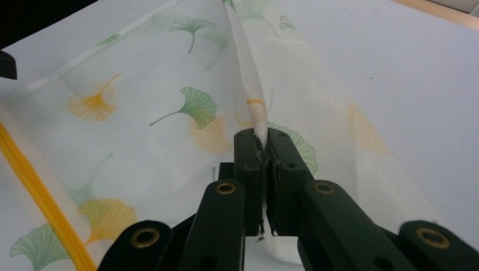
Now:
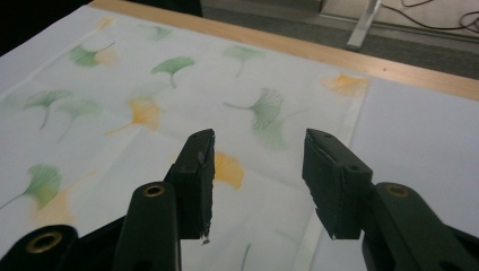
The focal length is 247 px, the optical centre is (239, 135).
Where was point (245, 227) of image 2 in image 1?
[425, 201]
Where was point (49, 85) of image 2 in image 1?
[192, 12]
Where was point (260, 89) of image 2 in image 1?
[430, 60]
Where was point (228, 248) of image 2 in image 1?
[406, 217]
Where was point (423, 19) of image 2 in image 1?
out of view
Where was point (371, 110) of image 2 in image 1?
out of view
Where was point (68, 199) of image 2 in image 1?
[224, 126]
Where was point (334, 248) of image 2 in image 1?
out of view
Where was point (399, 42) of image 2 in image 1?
out of view
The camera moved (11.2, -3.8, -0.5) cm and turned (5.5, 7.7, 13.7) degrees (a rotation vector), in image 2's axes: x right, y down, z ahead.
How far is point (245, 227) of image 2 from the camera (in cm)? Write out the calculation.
Match in image 1: (425, 201)
Lens distortion: small
Corrected for the turn = (425, 201) rotated by (-5.5, -7.7, -13.7) degrees = (393, 180)
Shift in x = 393 − 245 = 148 px
Pixels from centre = 393 − 239 = 154 px
Depth = (focal length × move right − pixels from centre × move ahead) / shift = (247 × 11.2 − 154 × (-0.5)) / 148 = (2766.4 − (-77)) / 148 = 2843.4 / 148 = 19.2 cm
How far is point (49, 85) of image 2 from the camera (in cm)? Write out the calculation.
Match in image 1: (192, 12)
Lens distortion: small
Corrected for the turn = (192, 12) rotated by (-5.5, -7.7, -13.7) degrees = (134, 54)
Shift in x = 134 − 49 = 85 px
Pixels from centre = 134 − 239 = -105 px
Depth = (focal length × move right − pixels from centre × move ahead) / shift = (247 × 11.2 − (-105) × (-0.5)) / 85 = (2766.4 − 52.5) / 85 = 2713.9 / 85 = 31.9 cm
